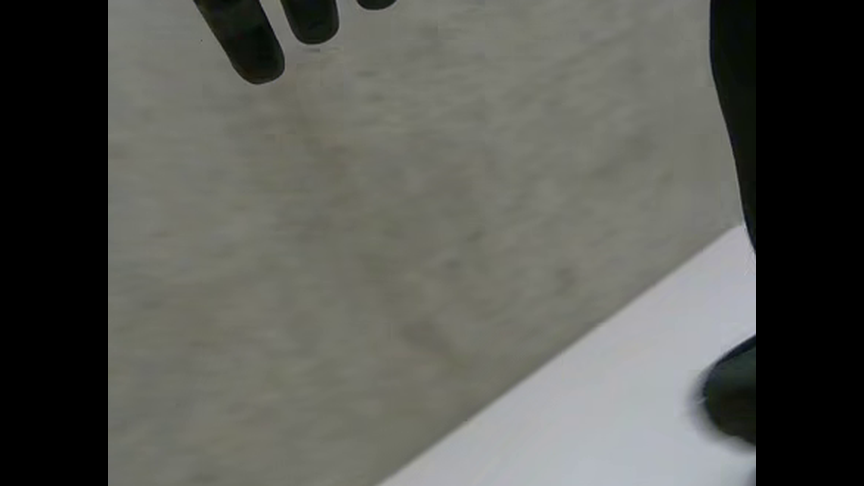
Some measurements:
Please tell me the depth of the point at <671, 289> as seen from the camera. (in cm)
Looks like 66.4 centimeters.
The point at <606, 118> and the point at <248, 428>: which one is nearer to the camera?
The point at <248, 428>, I think.
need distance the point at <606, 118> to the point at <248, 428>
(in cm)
~53.3 centimeters
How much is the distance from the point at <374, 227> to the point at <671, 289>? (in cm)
Around 35.2 centimeters.
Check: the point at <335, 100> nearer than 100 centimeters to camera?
Yes
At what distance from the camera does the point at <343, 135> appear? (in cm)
The camera is 61.8 centimeters from the point at <343, 135>.
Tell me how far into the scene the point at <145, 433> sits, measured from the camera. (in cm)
I'd say 54.9 centimeters.
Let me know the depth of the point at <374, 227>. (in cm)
Roughly 62.0 centimeters from the viewpoint.
